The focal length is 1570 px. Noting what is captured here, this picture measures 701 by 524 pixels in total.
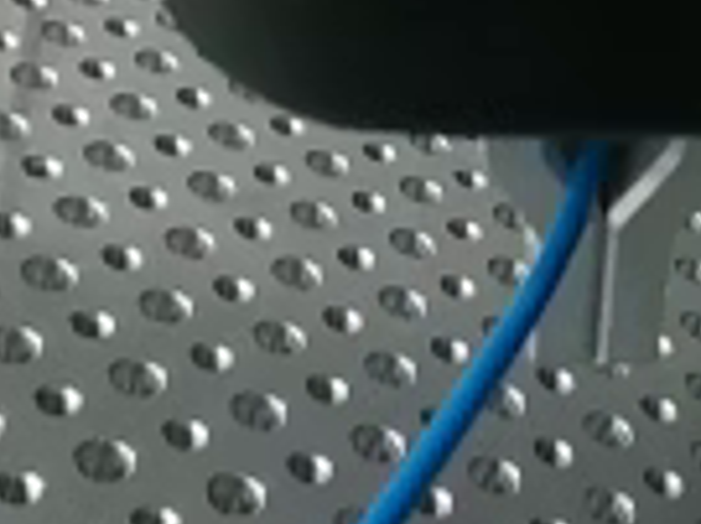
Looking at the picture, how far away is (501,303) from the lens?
11.71 inches

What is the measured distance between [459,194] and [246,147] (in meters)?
0.045

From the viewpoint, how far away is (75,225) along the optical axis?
0.283 metres

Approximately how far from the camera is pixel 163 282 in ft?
0.908

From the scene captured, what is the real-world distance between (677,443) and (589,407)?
0.055 feet

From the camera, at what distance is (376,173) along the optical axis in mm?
323

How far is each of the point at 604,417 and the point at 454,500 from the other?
42mm

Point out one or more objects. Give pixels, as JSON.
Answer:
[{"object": "cable", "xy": [392, 511]}]

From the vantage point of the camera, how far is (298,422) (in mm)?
256

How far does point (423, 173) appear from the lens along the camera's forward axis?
0.327 meters

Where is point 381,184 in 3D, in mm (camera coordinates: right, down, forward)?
(6, -16, 321)

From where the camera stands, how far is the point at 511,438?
26.6 centimetres

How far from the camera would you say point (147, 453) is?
0.242 m

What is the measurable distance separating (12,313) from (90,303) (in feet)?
0.044

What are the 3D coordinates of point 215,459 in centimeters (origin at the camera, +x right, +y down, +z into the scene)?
(-2.1, 3.0, 24.5)
